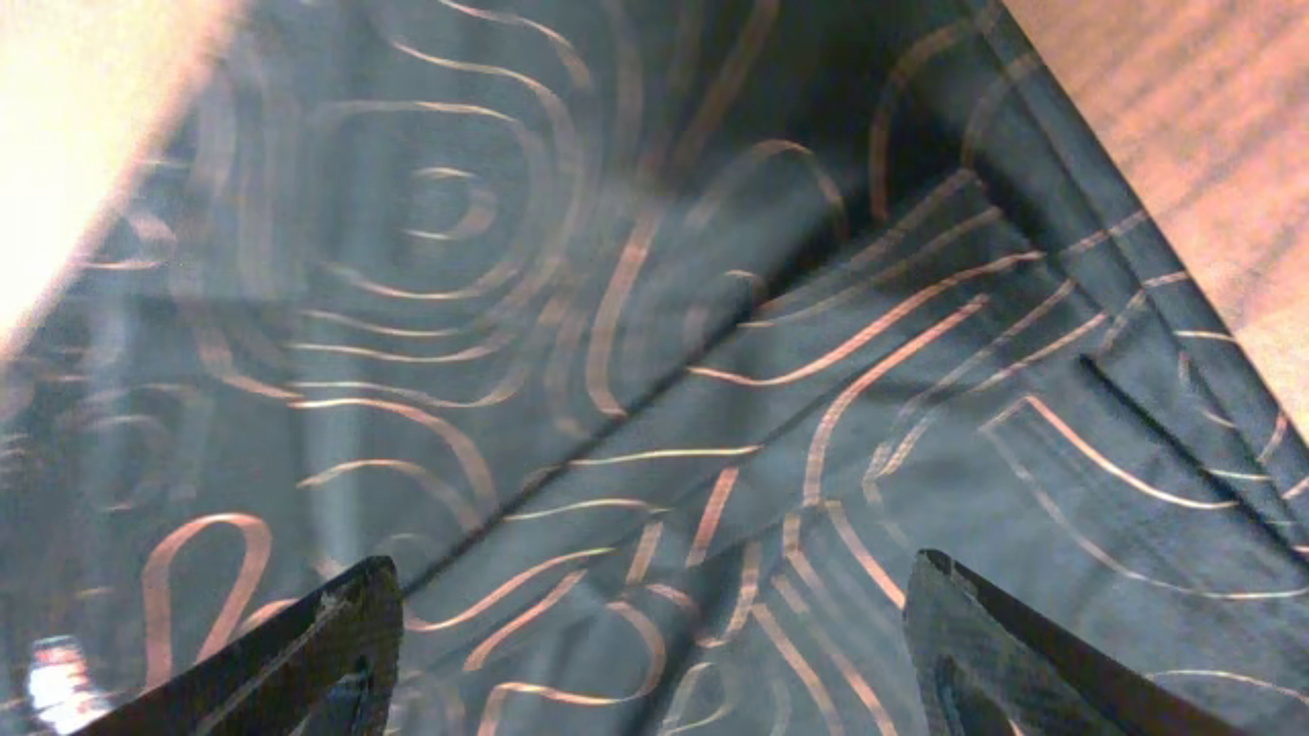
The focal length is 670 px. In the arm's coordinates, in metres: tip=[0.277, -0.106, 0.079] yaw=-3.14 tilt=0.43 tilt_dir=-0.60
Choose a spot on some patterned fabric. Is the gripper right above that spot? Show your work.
Patterned fabric: at (643, 307)
Going straight down, the gripper lands at: (769, 439)
Offset right in the image ≈ -0.036 m
Offset up in the image ≈ 0.033 m
Image right, in the arm's axes = (cos(yaw), sin(yaw)) = (cos(-3.14), sin(-3.14)) = (-1.000, -0.002)
Image up, in the arm's axes = (-sin(yaw), cos(yaw)) = (0.002, -1.000)
Move = offset right × image right + offset up × image up = -0.036 × (-1.000, -0.002) + 0.033 × (0.002, -1.000) = (0.036, -0.033) m
New position = tip + move = (0.277, -0.106) + (0.036, -0.033) = (0.313, -0.139) m
Length of the move = √(0.036² + (-0.033)²) = 0.049 m
Lined up (within 0.02 m)? 0.049 ≥ 0.02, so no
